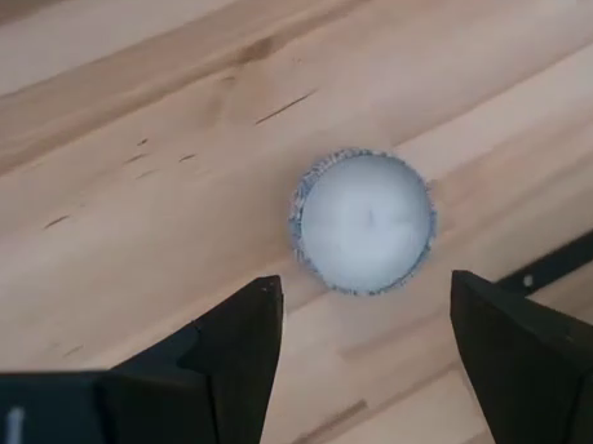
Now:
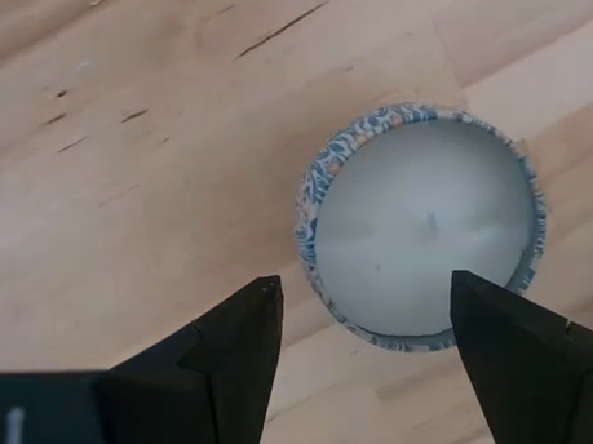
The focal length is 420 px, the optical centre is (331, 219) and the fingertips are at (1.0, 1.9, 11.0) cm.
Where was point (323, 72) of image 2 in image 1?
[307, 134]
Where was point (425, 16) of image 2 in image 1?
[371, 103]
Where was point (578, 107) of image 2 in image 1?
[466, 161]
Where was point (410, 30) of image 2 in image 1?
[362, 110]
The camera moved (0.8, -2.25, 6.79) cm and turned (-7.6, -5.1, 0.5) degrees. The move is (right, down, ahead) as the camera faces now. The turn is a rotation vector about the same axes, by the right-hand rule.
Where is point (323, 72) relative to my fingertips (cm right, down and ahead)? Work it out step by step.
Match in image 1: (307, 134)
Lens distortion: small
Without the rotation = (307, 134) rotated by (7.6, 5.1, -0.5) degrees = (343, 74)
Disparity in x = 343 - 323 = 20 px
Pixels from centre = 343 - 331 = 12 px
Depth = (focal length * move right - pixels from centre * move ahead) / disparity = (420 * 0.8 - 12 * 6.79) / 20 = (336 - 81.48) / 20 = 254.52 / 20 = 12.7 cm
Right of the camera = (x - centre x) * depth / focal length = (323 - 331) * 12.7 / 420 = -0.2 cm
Down from the camera = (y - centre y) * depth / focal length = (72 - 219) * 12.7 / 420 = -4.4 cm
From the fingertips = (right, down, depth) - fingertips = (-0.2, -4.4, 12.7) - (1.0, 1.9, 11.0) = (-1.2, -6.3, 1.7) cm
Is that point where the fingertips would close? no
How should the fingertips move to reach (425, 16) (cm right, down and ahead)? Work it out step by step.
Match in image 1: (371, 103)
Lens distortion: small, but the point shifts too little to triangulate reliably
Depth: about 12.0 cm
Right of the camera = (x - centre x) * depth / focal length = (425 - 331) * 12.0 / 420 = 2.7 cm
Down from the camera = (y - centre y) * depth / focal length = (16 - 219) * 12.0 / 420 = -5.8 cm
From the fingertips = (right, down, depth) - fingertips = (2.7, -5.8, 12.0) - (1.0, 1.9, 11.0) = (1.7, -7.7, 1.0) cm
Is that point where the fingertips would close? no
